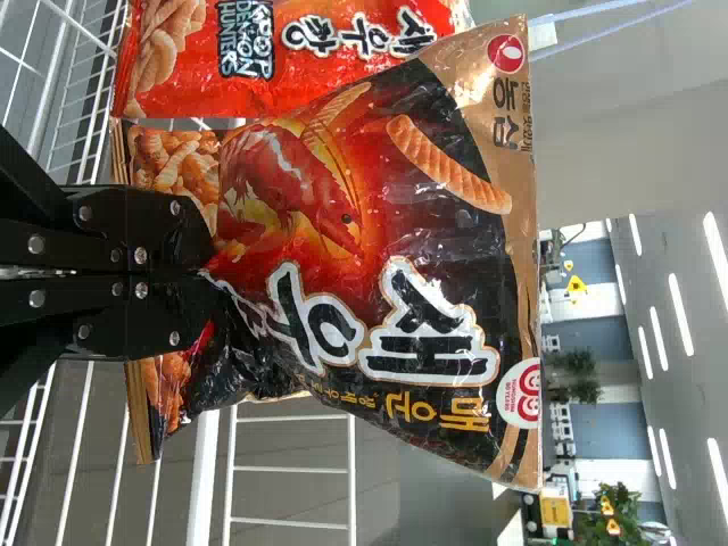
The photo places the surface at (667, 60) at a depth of 1.2 meters.
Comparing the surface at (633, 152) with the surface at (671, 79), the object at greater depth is the surface at (633, 152).
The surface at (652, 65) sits 1.2 meters from the camera.
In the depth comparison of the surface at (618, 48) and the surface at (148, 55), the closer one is the surface at (148, 55).
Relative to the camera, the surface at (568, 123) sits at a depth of 1.3 meters.
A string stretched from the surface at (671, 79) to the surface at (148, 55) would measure 1.4 meters.
